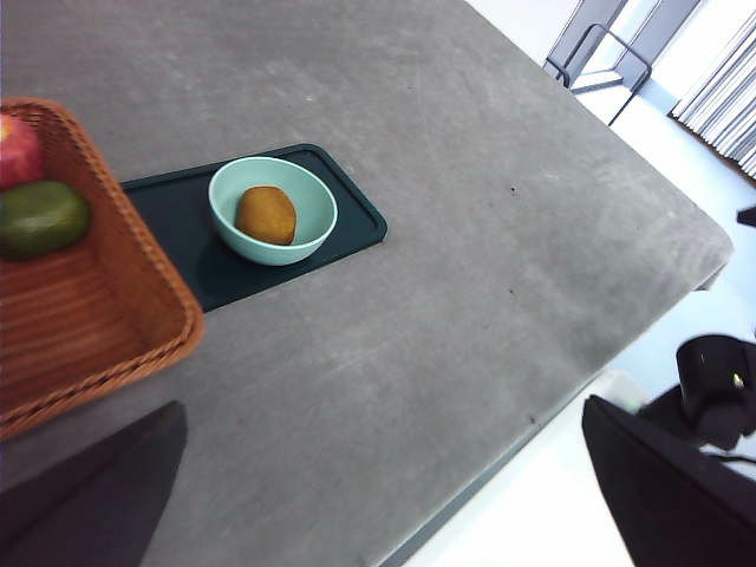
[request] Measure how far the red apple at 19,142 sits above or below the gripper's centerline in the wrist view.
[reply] 28 millimeters up
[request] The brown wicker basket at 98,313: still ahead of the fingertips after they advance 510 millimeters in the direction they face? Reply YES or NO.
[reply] NO
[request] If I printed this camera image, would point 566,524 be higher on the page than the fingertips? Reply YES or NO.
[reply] NO
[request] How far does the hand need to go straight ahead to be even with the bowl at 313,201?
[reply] 440 millimeters
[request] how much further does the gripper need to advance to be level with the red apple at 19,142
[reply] 331 millimeters
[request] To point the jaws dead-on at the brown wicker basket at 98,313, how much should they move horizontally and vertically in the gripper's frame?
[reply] 232 millimeters to the left; 103 millimeters down
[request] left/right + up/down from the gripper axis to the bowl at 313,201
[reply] 76 millimeters to the left; 42 millimeters down
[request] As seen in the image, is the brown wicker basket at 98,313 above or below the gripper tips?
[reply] above
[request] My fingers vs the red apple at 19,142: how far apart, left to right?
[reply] 291 millimeters to the left
